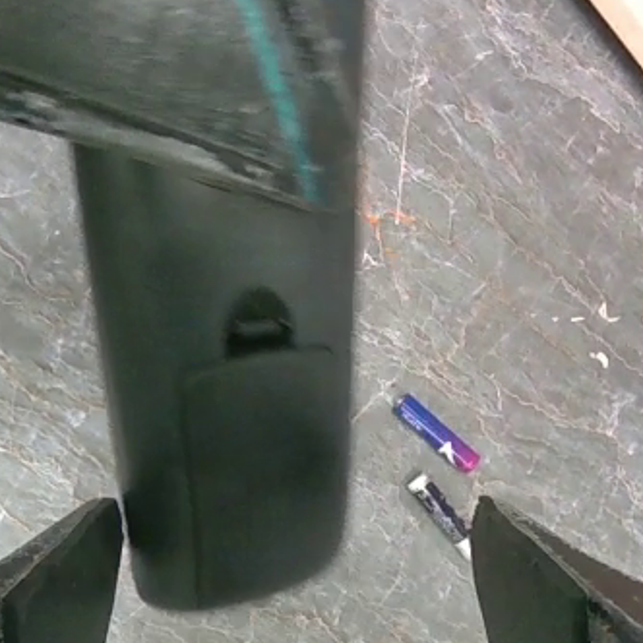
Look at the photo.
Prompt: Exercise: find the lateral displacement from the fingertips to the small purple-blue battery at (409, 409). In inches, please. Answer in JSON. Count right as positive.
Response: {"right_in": 1.9}

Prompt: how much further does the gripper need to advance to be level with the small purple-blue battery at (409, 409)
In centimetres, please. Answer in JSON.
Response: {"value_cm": 12.8}

